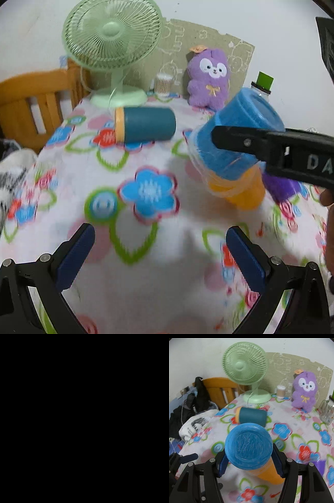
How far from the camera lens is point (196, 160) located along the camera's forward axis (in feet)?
0.508

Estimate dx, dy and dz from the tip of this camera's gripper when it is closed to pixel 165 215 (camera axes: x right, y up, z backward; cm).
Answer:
(0.5, -1.7, -6.7)

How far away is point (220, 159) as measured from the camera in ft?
0.433

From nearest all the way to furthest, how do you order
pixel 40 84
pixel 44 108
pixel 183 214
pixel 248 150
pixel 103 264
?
pixel 248 150
pixel 103 264
pixel 183 214
pixel 40 84
pixel 44 108

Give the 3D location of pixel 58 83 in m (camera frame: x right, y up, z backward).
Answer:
(-0.372, 0.307, -0.398)

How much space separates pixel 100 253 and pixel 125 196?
85mm

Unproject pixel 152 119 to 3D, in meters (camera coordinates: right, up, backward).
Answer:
(-0.025, 0.082, -0.267)

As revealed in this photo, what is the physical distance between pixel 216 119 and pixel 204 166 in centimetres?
4.6

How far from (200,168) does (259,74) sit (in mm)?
451

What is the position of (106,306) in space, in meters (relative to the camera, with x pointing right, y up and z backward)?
(-0.059, -0.139, -0.103)

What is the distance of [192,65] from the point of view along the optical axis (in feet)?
1.362

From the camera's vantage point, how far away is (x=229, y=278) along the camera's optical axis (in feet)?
0.470

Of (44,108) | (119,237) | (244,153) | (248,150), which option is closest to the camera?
(248,150)

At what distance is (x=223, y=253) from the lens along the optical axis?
0.167m

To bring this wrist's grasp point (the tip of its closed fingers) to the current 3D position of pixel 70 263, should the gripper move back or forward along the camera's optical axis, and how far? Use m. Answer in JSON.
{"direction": "back", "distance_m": 0.064}

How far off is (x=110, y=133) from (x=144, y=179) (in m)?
0.139

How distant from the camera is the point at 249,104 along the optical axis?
0.323ft

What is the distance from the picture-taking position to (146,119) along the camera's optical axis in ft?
0.861

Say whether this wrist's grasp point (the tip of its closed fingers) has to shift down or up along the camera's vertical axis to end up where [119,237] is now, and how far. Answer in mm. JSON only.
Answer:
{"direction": "down", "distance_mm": 36}

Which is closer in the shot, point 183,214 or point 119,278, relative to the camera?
point 119,278

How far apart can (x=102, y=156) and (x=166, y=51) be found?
1.374ft

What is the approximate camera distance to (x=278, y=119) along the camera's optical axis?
4.37 inches

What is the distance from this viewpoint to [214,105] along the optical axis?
0.465 meters

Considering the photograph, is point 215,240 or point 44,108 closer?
point 215,240

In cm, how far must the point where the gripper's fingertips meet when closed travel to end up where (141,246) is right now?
6.0

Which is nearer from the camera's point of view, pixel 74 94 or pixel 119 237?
pixel 119 237

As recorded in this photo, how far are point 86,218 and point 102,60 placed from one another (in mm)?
314
